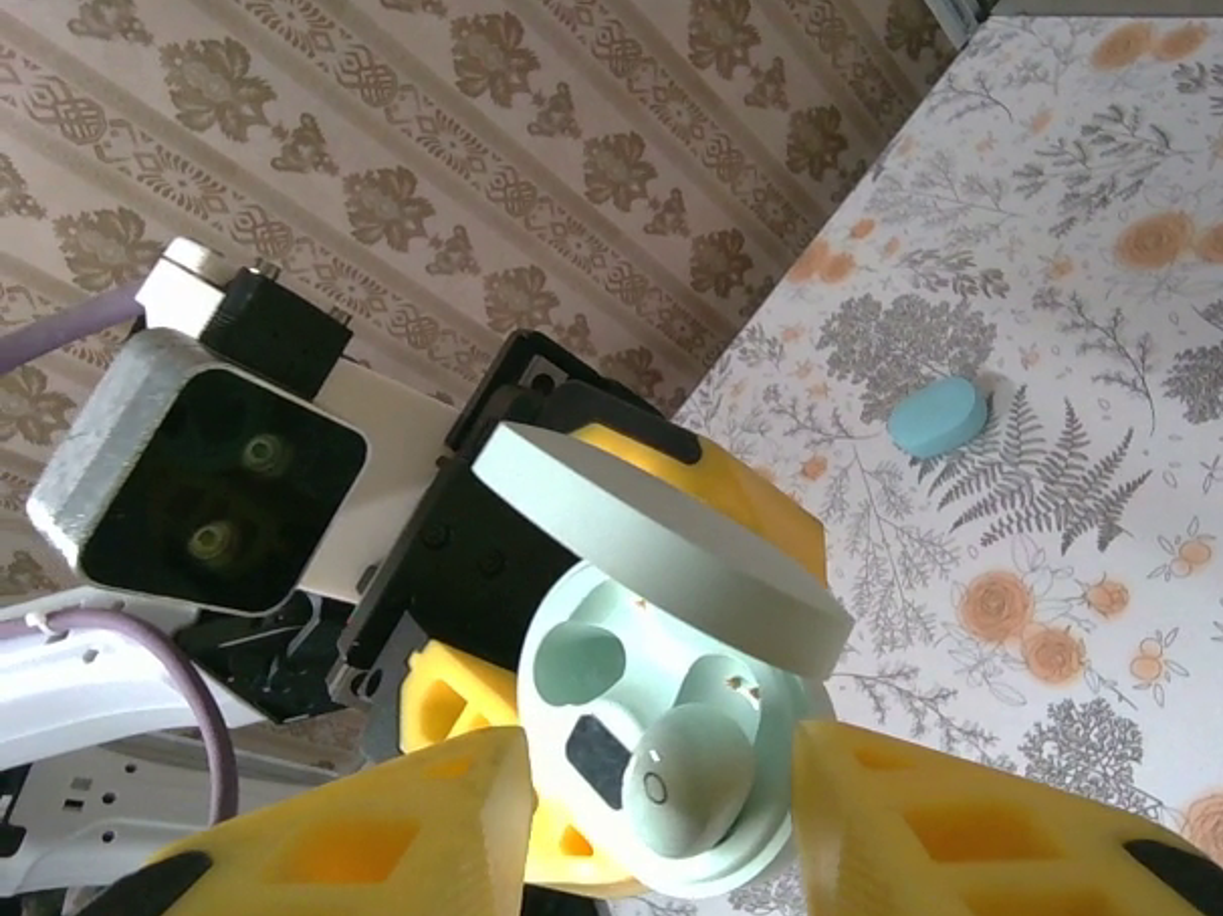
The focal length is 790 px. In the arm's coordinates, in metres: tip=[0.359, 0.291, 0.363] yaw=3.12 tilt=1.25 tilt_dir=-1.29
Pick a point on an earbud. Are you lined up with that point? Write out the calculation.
Earbud: at (687, 779)
Going straight down, the gripper lands at: (717, 780)
Error right in the picture: about -0.004 m
Error up in the picture: about 0.001 m
Picture right, in the arm's axes = (cos(yaw), sin(yaw)) = (cos(3.12), sin(3.12)) = (-1.000, 0.022)
Picture up, in the arm's axes = (-sin(yaw), cos(yaw)) = (-0.022, -1.000)
Move = error right * picture right + error up * picture up = -0.004 * (-1.000, 0.022) + 0.001 * (-0.022, -1.000) = (0.004, -0.001) m
New position = tip + move = (0.359, 0.291) + (0.004, -0.001) = (0.363, 0.290) m
Distance to move = sqrt(0.004^2 + (-0.001)^2) = 0.004 m
Lined up (within 0.02 m)? 0.004 < 0.02, so yes
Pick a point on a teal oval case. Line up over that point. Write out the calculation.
Teal oval case: at (939, 416)
Going straight down, the gripper lands at: (717, 780)
Error right in the picture: about -0.044 m (measured parallel to the ground, though from here the point appears right of the landing spot)
Error up in the picture: about 0.299 m
Picture right, in the arm's axes = (cos(yaw), sin(yaw)) = (cos(3.12), sin(3.12)) = (-1.000, 0.022)
Picture up, in the arm's axes = (-sin(yaw), cos(yaw)) = (-0.022, -1.000)
Move = error right * picture right + error up * picture up = -0.044 * (-1.000, 0.022) + 0.299 * (-0.022, -1.000) = (0.037, -0.300) m
New position = tip + move = (0.359, 0.291) + (0.037, -0.300) = (0.396, -0.009) m
Distance to move = sqrt(0.037^2 + (-0.300)^2) = 0.302 m
Already lined up (within 0.02 m)? 0.302 >= 0.02, so no
